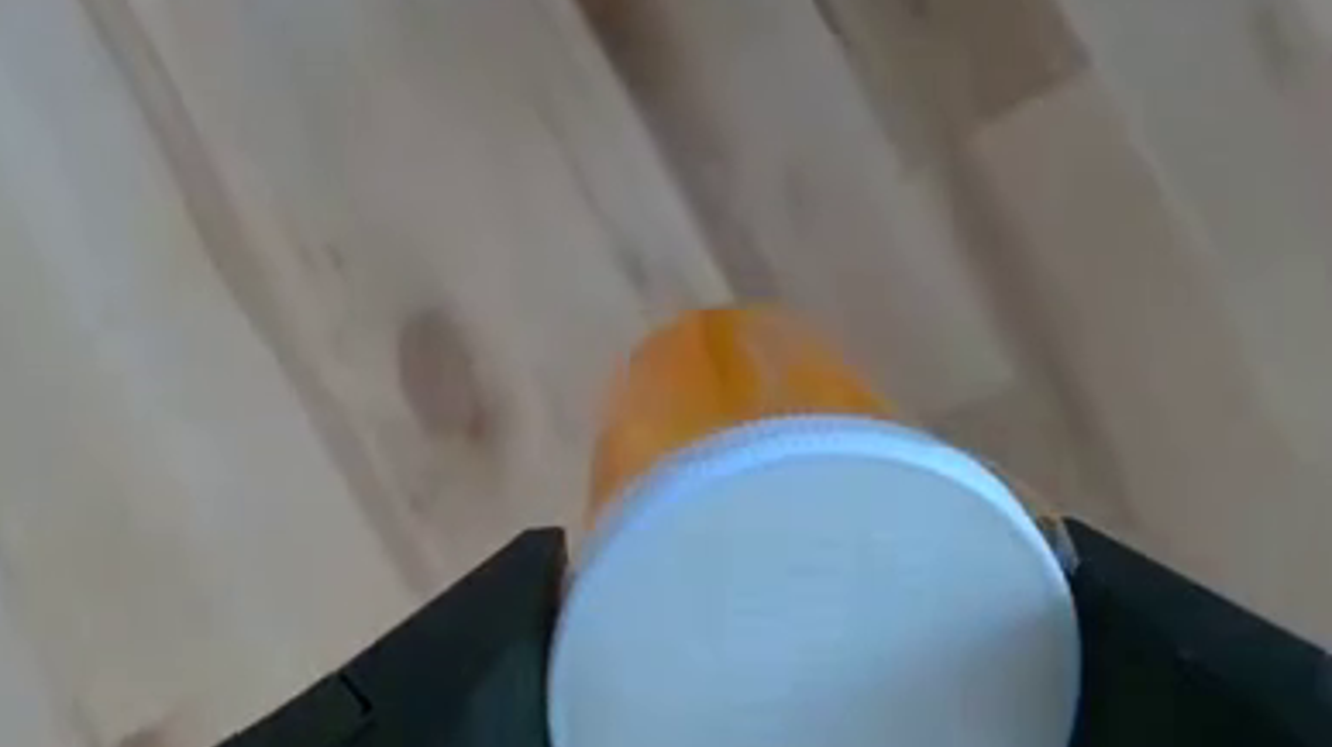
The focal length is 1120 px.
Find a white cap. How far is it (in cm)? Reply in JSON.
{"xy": [810, 672], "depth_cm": 8.9}
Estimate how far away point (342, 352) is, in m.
0.24
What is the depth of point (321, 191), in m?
0.24
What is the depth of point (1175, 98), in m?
0.23
